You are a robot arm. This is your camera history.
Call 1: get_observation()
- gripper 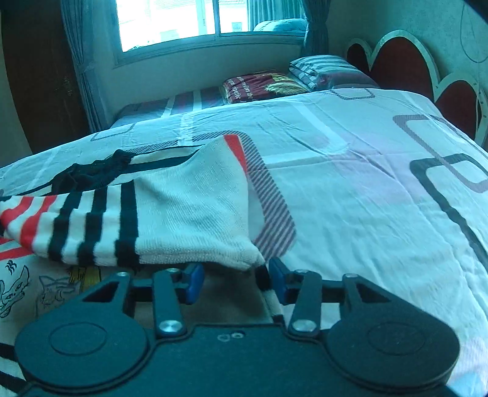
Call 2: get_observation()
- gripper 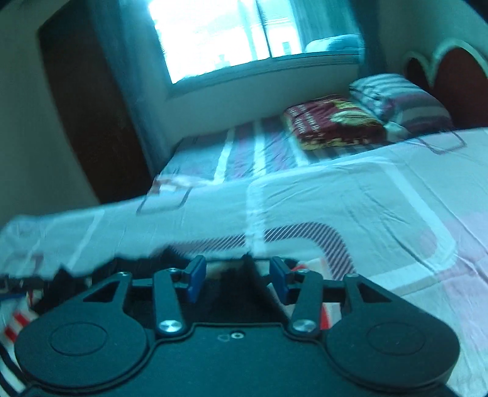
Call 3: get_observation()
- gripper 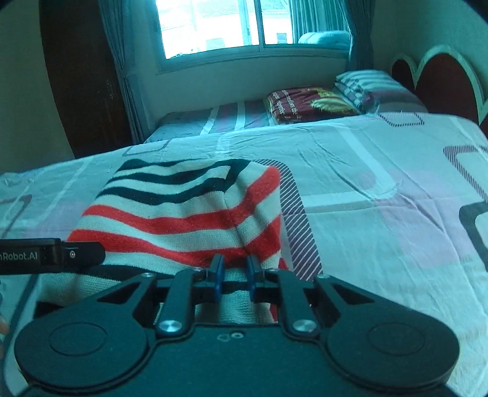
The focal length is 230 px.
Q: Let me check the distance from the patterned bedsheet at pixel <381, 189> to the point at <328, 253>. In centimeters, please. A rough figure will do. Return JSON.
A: {"estimate_cm": 14}
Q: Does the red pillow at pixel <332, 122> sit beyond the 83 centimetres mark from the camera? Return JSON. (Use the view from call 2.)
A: {"estimate": true}
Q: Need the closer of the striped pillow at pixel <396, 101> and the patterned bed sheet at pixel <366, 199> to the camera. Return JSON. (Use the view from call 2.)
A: {"estimate": "patterned bed sheet"}
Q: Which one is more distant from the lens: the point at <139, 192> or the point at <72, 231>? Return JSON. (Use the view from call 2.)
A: {"estimate": "point at <139, 192>"}
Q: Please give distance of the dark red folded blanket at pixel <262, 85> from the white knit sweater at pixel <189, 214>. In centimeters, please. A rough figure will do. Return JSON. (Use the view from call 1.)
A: {"estimate_cm": 132}
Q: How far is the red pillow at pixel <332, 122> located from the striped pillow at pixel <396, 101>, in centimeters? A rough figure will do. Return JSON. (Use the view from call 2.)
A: {"estimate_cm": 43}
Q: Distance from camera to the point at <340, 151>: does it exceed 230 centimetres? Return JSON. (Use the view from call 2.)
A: {"estimate": false}
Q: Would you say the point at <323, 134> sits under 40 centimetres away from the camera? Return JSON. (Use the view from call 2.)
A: {"estimate": false}
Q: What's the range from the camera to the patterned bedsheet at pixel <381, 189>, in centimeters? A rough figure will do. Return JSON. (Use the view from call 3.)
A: {"estimate_cm": 26}
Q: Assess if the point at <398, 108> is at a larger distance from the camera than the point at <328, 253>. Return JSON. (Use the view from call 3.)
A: {"estimate": true}
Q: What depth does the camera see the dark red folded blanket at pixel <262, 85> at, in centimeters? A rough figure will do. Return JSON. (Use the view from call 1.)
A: {"estimate_cm": 124}
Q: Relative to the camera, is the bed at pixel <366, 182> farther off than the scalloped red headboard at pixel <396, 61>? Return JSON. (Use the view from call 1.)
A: {"estimate": false}
